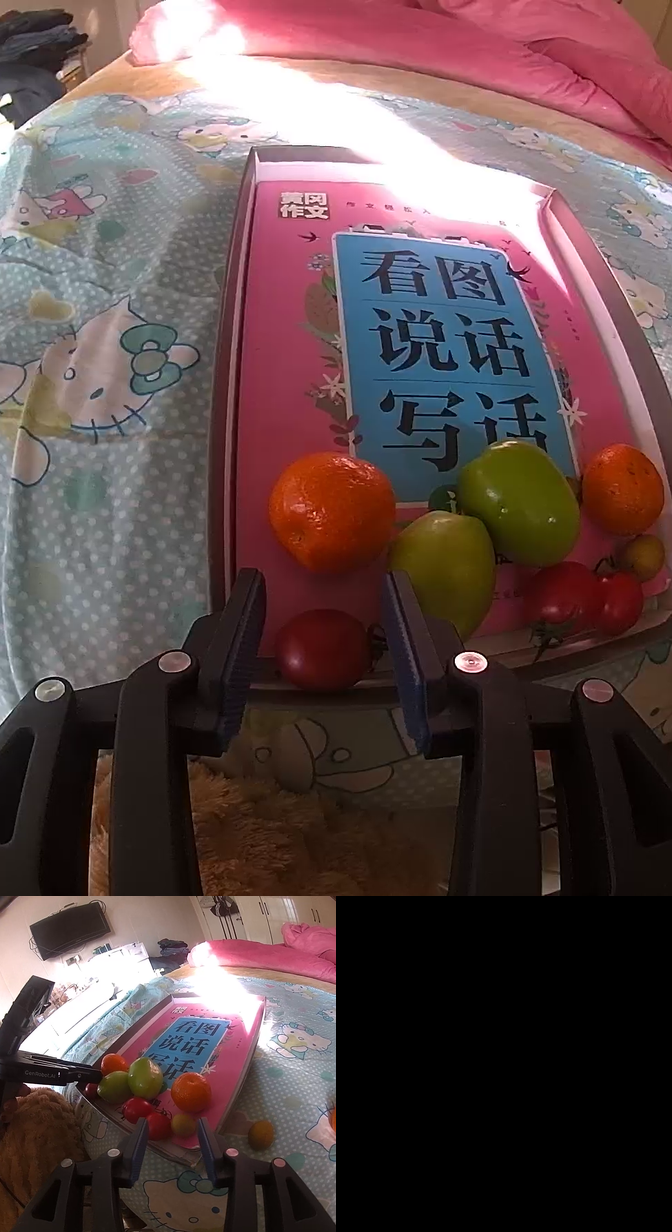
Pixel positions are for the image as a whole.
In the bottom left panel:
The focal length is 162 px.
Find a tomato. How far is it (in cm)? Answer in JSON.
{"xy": [159, 1125], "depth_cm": 14.7}
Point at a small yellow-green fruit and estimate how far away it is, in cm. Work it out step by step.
Position in the image: (183, 1124)
Edges: (184, 1113), (184, 1138)
Size in the image = 1138 - 1113 = 25 px
Physical size ~ 2.4 cm
Distance = focal length * physical size / size in the image = 162 * 2.4 / 25 = 15.6 cm
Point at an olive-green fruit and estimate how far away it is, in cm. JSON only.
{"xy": [260, 1135], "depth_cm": 12.3}
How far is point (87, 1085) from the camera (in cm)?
24.1
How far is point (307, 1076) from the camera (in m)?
0.151
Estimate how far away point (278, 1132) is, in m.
0.130
